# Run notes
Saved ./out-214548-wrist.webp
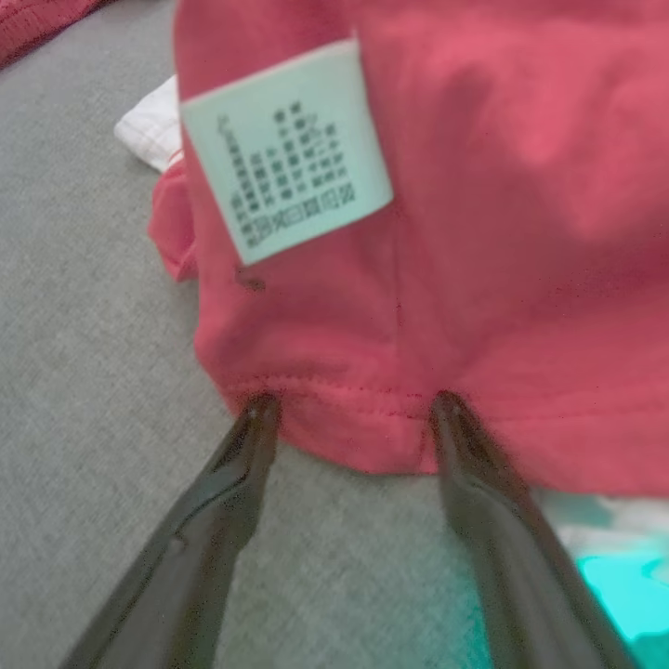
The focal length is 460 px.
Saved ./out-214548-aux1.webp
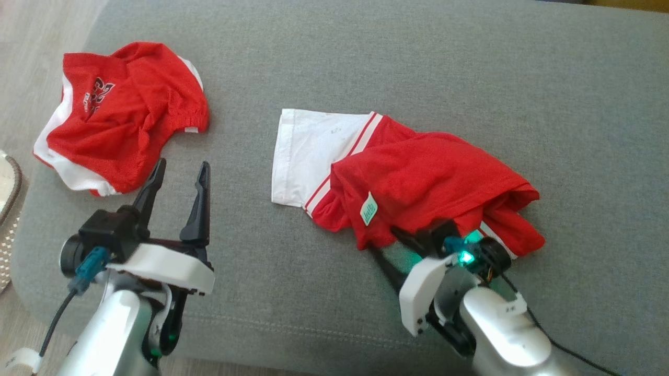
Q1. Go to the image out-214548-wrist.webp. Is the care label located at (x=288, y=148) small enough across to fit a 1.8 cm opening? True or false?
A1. False.

